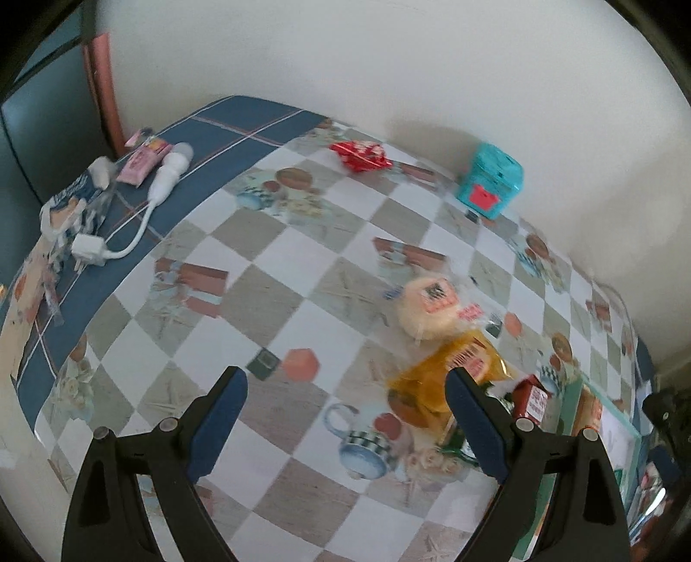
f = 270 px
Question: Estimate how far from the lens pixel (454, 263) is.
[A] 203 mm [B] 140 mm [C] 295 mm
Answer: C

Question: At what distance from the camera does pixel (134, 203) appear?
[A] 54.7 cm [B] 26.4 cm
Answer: B

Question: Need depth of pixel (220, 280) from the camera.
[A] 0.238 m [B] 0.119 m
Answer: A

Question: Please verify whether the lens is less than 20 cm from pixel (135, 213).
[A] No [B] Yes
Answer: A

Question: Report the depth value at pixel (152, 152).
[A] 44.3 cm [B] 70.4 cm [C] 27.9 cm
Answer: C

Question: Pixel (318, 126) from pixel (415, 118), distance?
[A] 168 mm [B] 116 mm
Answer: A

